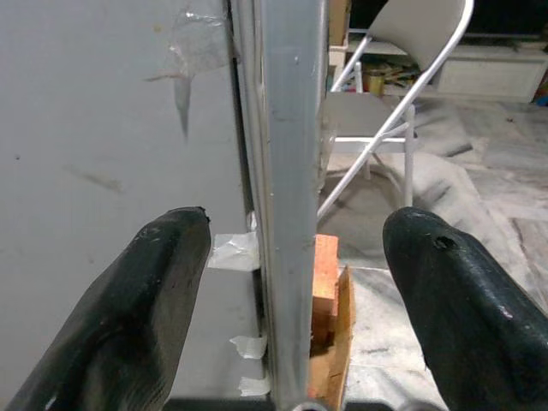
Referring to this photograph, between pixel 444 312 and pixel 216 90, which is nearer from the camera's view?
pixel 444 312

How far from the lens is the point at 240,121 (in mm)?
190

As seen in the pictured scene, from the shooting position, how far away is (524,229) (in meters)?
1.275

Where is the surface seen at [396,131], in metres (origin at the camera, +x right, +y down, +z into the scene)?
(0.315, -0.191, 0.915)

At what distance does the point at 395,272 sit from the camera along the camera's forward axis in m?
0.097

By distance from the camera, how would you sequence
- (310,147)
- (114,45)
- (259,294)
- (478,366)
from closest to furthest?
1. (478,366)
2. (114,45)
3. (310,147)
4. (259,294)

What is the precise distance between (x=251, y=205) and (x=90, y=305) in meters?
0.173

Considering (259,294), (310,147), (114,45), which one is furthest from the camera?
(259,294)

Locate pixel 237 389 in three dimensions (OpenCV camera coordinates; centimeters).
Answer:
(-4.2, 19.9, 37.6)

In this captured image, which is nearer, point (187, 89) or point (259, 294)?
point (187, 89)

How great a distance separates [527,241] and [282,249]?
51.71 inches

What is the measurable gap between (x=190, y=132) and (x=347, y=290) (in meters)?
0.881

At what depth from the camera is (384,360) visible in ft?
2.894

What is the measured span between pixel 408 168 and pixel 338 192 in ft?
0.692

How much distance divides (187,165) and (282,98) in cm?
6.7

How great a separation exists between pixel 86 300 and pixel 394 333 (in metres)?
0.999

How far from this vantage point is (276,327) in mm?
308

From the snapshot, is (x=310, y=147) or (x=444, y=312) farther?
(x=310, y=147)

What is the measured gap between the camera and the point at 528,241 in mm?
1221

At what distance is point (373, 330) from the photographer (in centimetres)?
94.4

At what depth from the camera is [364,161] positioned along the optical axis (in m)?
0.956

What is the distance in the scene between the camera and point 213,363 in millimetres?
345

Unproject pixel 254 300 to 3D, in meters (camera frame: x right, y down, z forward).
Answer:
(-0.018, 0.078, 0.283)
